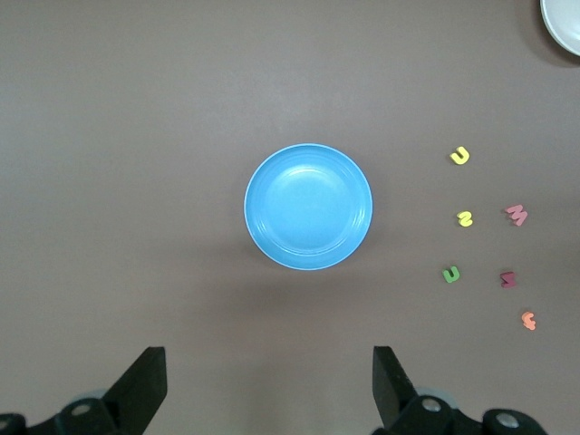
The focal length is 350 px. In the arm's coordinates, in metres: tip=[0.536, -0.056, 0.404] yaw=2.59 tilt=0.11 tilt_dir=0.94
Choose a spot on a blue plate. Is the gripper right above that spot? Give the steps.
Blue plate: at (308, 207)
Going straight down, the gripper lands at: (288, 210)
Error right in the picture ~ 0.032 m
Error up in the picture ~ 0.005 m
Picture right, in the arm's axes = (cos(yaw), sin(yaw)) = (cos(2.59), sin(2.59)) = (-0.852, 0.524)
Picture up, in the arm's axes = (-sin(yaw), cos(yaw)) = (-0.524, -0.852)
Move = error right * picture right + error up * picture up = 0.032 * (-0.852, 0.524) + 0.005 * (-0.524, -0.852) = (-0.030, 0.013) m
New position = tip + move = (0.536, -0.056) + (-0.030, 0.013) = (0.506, -0.043) m
Distance to move = sqrt((-0.030)**2 + 0.013**2) = 0.033 m
Lined up (within 0.02 m)? 0.033 >= 0.02, so no
